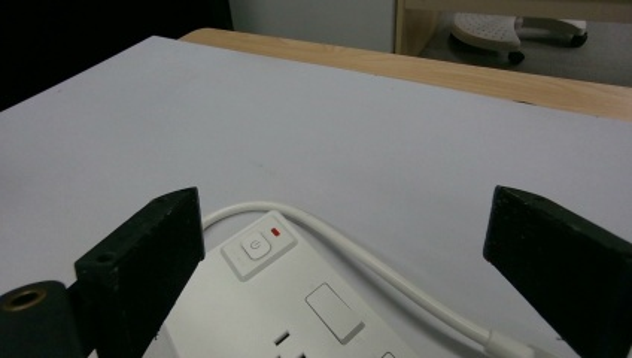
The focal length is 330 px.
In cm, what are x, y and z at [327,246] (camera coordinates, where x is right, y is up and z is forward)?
(0.8, -4.5, 21.2)

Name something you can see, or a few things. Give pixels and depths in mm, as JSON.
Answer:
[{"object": "power button", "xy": [255, 246], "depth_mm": 186}]

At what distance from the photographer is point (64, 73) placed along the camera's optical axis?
88.1cm

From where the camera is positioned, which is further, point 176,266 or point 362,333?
point 362,333

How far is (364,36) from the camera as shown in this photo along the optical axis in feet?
4.596

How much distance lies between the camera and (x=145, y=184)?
0.277m

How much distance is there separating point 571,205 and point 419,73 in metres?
0.233

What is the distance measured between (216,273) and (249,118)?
0.618 feet

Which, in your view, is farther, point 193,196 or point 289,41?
point 289,41

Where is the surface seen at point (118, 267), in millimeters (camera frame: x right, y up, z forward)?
(-37, -17, 60)

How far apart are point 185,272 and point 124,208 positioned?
0.213m

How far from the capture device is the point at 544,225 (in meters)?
0.075

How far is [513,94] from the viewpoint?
34.1 centimetres

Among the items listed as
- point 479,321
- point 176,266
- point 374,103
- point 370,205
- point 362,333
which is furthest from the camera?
point 374,103

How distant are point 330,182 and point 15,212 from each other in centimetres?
26.4

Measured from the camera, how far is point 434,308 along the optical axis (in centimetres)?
15.8

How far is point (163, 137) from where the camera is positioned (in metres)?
0.322

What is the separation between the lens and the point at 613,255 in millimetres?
62
